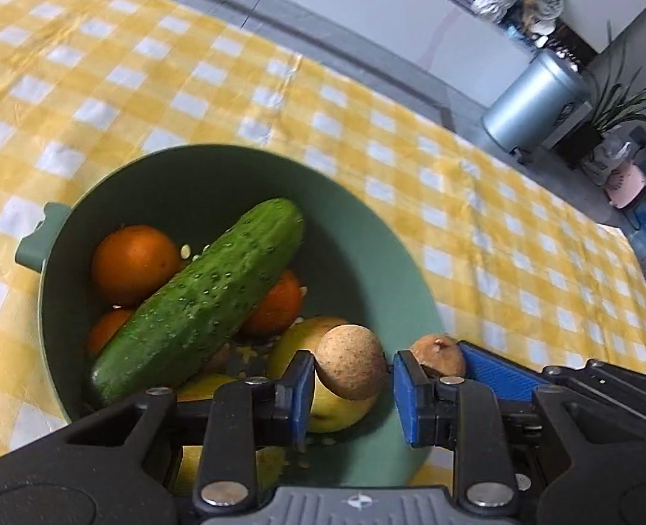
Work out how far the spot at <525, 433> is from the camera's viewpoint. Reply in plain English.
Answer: From where the picture was taken, the spot at <525, 433> is about 8.7 centimetres away.
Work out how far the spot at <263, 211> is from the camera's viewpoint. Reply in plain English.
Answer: From where the picture was taken, the spot at <263, 211> is about 24.1 centimetres away.
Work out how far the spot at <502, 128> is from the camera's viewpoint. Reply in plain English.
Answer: From where the picture was taken, the spot at <502, 128> is about 158.4 centimetres away.
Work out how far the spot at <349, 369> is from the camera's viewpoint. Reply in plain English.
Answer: From where the picture was taken, the spot at <349, 369> is about 15.0 centimetres away.
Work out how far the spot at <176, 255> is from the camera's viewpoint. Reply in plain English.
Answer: From where the picture was taken, the spot at <176, 255> is about 21.0 centimetres away.
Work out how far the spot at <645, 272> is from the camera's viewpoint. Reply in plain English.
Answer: From where the picture was taken, the spot at <645, 272> is about 180.3 centimetres away.
